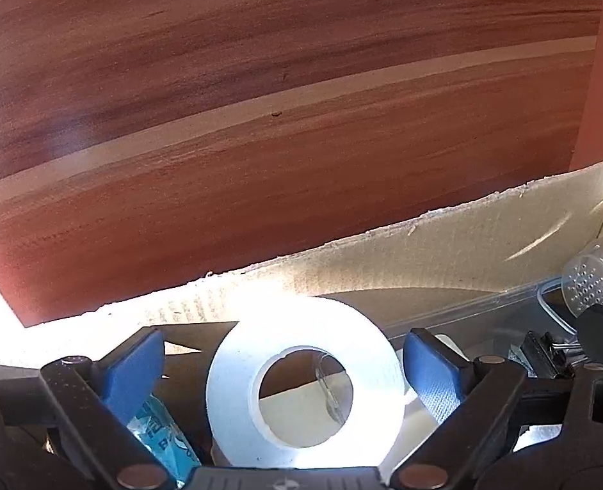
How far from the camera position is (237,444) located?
12.5 centimetres

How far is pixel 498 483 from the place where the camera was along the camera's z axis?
0.058 m

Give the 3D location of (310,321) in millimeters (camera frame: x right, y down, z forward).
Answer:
(3, 23, 145)

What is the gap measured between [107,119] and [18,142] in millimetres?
47

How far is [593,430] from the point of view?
6.5 centimetres

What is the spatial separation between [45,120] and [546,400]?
0.226 meters

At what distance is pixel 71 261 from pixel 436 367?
8.26 inches

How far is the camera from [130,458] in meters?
0.067

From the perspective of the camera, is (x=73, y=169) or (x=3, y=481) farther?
(x=73, y=169)

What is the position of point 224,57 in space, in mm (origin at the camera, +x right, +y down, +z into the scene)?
(-37, -90, 216)

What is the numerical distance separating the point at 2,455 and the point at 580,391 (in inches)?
4.05

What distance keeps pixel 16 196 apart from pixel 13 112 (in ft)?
0.152

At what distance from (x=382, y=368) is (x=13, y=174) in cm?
19.8

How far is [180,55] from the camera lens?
0.206 meters

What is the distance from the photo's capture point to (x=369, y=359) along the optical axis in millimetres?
137

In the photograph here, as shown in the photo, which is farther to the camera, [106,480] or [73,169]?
[73,169]

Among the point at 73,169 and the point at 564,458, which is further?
the point at 73,169

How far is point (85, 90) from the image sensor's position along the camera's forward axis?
198 millimetres

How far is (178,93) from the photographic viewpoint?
219 mm

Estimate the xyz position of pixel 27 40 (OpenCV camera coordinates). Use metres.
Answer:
(-0.121, -0.091, 0.173)

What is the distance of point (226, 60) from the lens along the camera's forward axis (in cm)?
21.7
